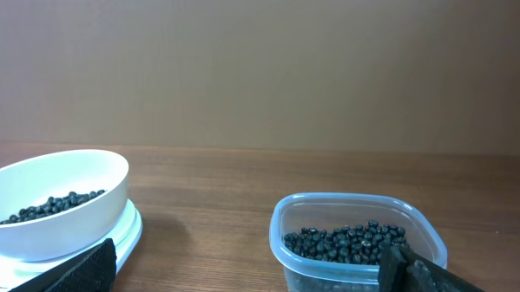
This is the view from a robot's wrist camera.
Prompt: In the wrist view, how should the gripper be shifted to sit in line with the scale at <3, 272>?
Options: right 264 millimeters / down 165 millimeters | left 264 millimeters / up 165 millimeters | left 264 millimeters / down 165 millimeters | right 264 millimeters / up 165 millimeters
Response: left 264 millimeters / down 165 millimeters

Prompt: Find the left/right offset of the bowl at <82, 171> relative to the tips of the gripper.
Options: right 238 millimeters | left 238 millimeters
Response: left 238 millimeters

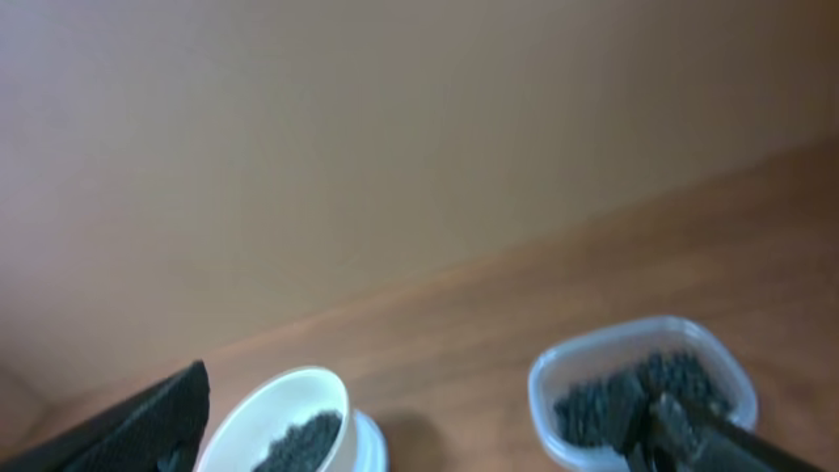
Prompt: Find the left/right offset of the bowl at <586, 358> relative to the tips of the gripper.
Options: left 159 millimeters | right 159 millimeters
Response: right 159 millimeters

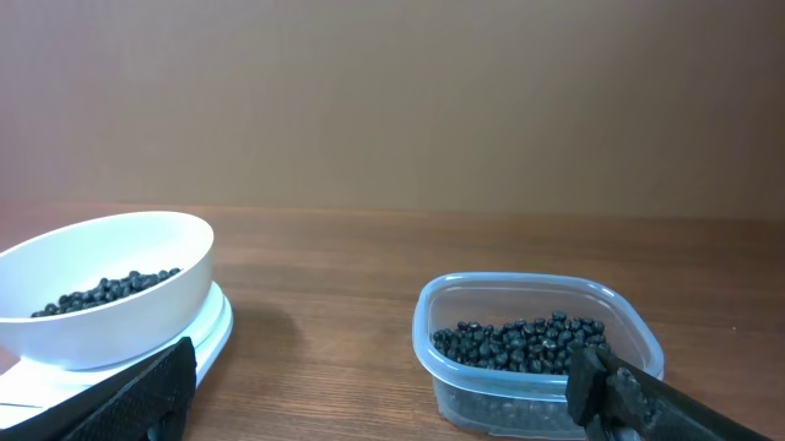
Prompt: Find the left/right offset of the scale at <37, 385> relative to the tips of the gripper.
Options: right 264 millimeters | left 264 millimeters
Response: left 264 millimeters

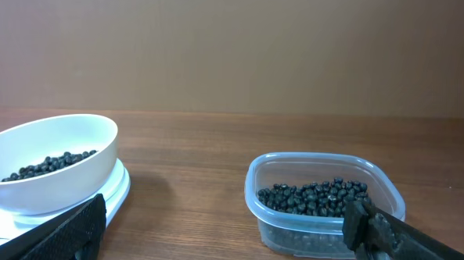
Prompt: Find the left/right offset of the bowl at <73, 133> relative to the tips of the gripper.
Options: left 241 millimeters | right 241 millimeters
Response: left 241 millimeters

